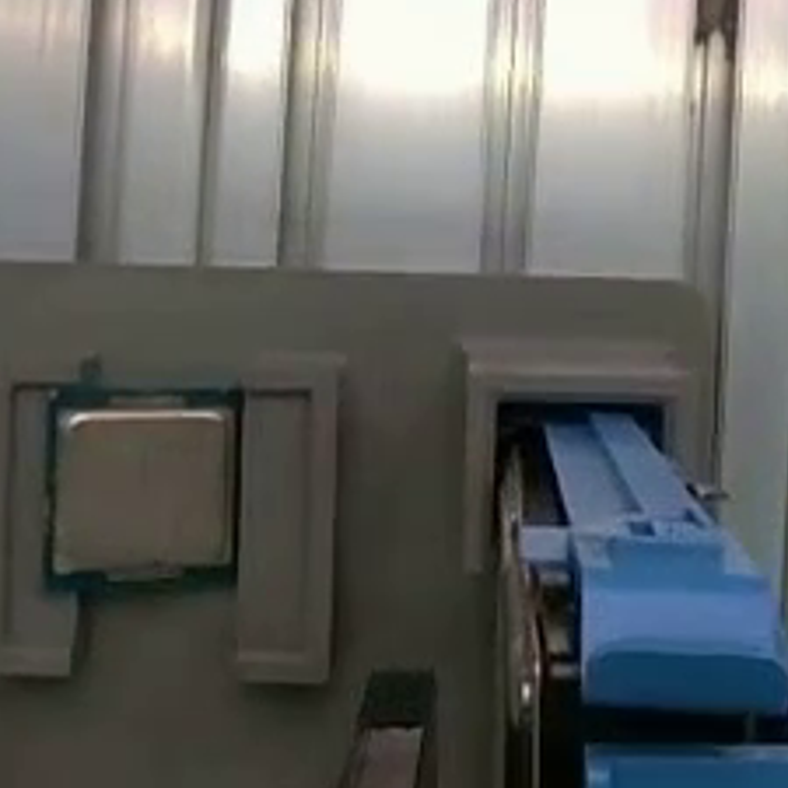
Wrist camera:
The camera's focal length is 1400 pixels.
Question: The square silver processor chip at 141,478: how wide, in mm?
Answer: Approx. 32 millimetres.

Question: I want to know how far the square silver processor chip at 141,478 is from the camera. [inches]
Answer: Approx. 10.1 inches.

